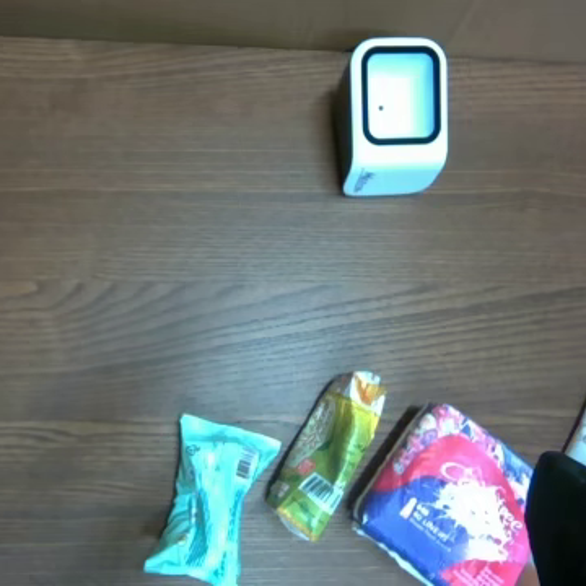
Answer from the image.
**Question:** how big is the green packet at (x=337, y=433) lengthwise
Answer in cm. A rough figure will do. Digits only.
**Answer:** 14

